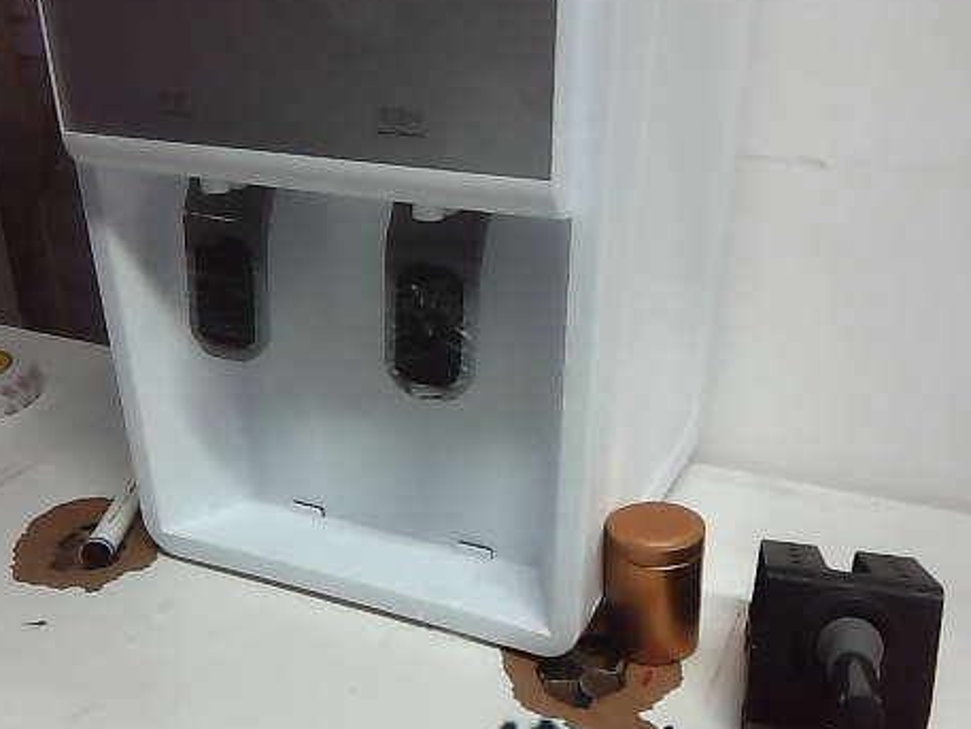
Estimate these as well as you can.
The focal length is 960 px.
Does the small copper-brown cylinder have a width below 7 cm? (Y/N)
Y
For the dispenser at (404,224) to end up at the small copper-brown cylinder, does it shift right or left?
right
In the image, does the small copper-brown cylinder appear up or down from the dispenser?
down
